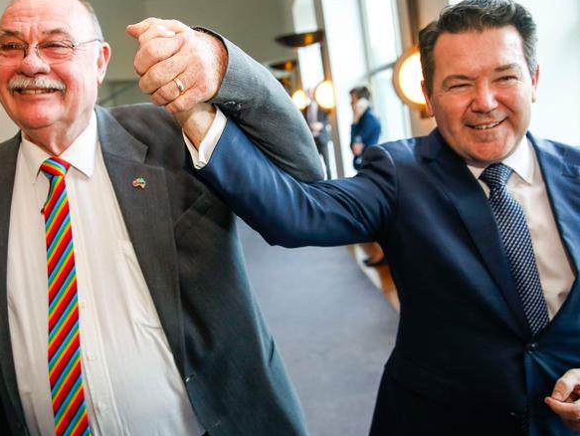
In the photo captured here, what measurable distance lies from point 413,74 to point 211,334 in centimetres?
236

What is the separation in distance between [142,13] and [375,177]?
1469cm

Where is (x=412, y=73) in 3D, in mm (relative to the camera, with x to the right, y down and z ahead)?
(704, -833, 3184)

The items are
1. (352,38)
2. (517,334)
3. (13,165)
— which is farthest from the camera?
(352,38)

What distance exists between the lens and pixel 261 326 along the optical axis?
1.42m

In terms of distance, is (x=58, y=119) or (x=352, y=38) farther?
(x=352, y=38)

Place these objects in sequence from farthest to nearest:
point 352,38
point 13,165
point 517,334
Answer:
point 352,38 > point 13,165 > point 517,334

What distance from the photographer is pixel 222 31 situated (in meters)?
14.7

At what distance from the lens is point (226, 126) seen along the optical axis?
103 centimetres

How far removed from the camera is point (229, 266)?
1.32m

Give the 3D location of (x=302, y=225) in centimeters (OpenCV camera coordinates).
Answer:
(3, 2, 112)

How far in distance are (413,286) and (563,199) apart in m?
0.38

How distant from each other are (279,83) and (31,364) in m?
0.88

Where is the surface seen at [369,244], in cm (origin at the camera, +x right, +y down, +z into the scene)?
(97, 32, 677)

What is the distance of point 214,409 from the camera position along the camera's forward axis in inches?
51.7

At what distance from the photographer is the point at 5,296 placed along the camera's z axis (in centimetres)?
129

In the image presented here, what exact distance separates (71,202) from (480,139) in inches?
38.1

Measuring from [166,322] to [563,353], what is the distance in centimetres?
87

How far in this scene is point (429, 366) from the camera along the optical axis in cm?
126

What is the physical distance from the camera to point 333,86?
26.0 feet

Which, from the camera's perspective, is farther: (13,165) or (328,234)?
(13,165)

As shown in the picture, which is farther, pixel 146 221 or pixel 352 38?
pixel 352 38

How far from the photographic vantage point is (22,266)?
133 cm
